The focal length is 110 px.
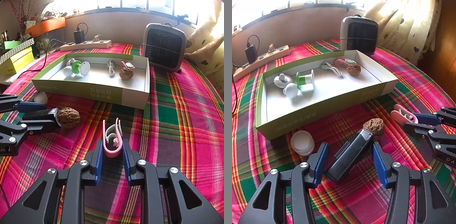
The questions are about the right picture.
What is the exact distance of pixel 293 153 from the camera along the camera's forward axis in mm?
116

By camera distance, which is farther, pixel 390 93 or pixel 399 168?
pixel 390 93

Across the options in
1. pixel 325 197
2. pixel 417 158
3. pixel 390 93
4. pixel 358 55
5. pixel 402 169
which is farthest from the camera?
pixel 358 55

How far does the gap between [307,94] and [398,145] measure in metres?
0.17

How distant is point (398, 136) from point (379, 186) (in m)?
0.08

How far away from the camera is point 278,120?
0.344 ft

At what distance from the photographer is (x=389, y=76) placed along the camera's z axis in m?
0.19

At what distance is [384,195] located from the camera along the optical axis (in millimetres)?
88

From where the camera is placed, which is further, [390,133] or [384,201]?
[390,133]

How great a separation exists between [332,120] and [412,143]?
0.13 metres

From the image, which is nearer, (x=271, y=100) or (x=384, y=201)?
(x=384, y=201)

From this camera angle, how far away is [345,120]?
15.2 centimetres

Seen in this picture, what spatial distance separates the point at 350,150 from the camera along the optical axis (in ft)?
0.33

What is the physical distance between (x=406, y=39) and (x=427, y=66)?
0.39 m

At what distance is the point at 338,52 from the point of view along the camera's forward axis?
0.758 feet

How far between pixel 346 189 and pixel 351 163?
3.6cm

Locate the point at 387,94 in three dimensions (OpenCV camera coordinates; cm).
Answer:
(8.5, -3.6, 19.7)

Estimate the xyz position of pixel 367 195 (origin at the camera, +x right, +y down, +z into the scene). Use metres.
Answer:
(0.025, 0.093, 0.090)

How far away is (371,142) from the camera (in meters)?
0.12

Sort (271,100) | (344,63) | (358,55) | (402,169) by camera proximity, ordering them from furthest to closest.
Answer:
(358,55)
(344,63)
(271,100)
(402,169)

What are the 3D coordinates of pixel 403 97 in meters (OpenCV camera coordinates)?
(0.124, -0.031, 0.196)

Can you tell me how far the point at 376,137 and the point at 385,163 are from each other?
0.165ft

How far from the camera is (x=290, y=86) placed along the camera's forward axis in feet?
0.51
